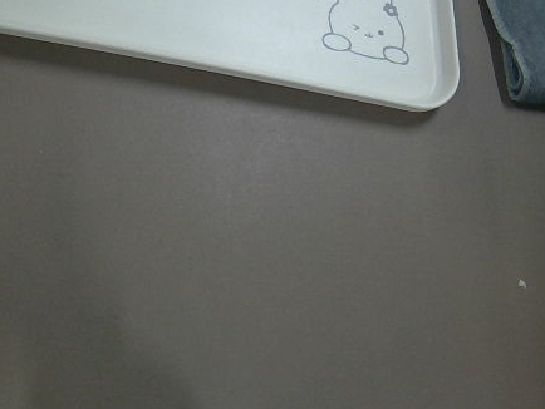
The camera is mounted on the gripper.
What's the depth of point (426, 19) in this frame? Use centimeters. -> Close to 39 centimeters.
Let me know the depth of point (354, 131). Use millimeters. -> That's 345 millimeters.
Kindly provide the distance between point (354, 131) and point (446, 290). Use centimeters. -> Roughly 11 centimeters in a straight line.
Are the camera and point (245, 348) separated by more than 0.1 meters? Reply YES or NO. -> YES.
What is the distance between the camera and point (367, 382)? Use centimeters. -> 30 centimeters.
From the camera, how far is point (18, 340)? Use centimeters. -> It's about 25 centimeters away.
